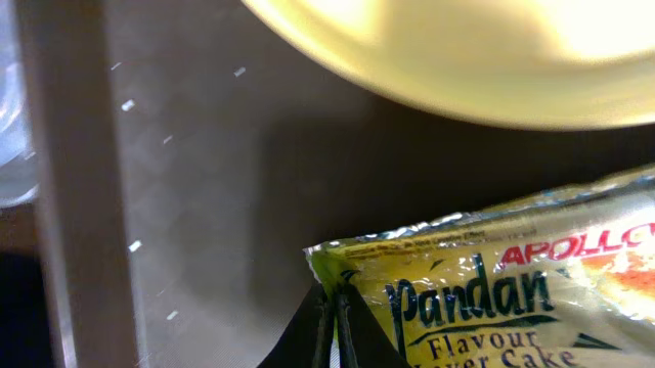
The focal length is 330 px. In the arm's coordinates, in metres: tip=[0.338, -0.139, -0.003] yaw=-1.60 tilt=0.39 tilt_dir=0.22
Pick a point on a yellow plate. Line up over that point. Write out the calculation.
Yellow plate: at (533, 64)
Going straight down, the gripper lands at: (328, 295)
Error right in the picture ≈ 0.051 m
Error up in the picture ≈ 0.065 m
Picture right, in the arm's axes = (cos(yaw), sin(yaw)) = (cos(-1.60), sin(-1.60)) = (-0.029, -1.000)
Picture up, in the arm's axes = (-sin(yaw), cos(yaw)) = (1.000, -0.029)
Move = error right * picture right + error up * picture up = 0.051 * (-0.029, -1.000) + 0.065 * (1.000, -0.029) = (0.064, -0.053) m
New position = tip + move = (0.338, -0.139) + (0.064, -0.053) = (0.402, -0.192) m
Distance to move = sqrt(0.064^2 + (-0.053)^2) = 0.083 m
Lined up before the move (within 0.02 m)? 0.083 >= 0.02, so no
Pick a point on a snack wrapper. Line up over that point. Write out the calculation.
Snack wrapper: at (510, 285)
Going straight down, the gripper lands at: (328, 295)
Error right in the picture ≈ 0.049 m
Error up in the picture ≈ 0.008 m
Picture right, in the arm's axes = (cos(yaw), sin(yaw)) = (cos(-1.60), sin(-1.60)) = (-0.029, -1.000)
Picture up, in the arm's axes = (-sin(yaw), cos(yaw)) = (1.000, -0.029)
Move = error right * picture right + error up * picture up = 0.049 * (-0.029, -1.000) + 0.008 * (1.000, -0.029) = (0.007, -0.049) m
New position = tip + move = (0.338, -0.139) + (0.007, -0.049) = (0.345, -0.188) m
Distance to move = sqrt(0.007^2 + (-0.049)^2) = 0.049 m
Lined up before the move (within 0.02 m)? 0.049 >= 0.02, so no
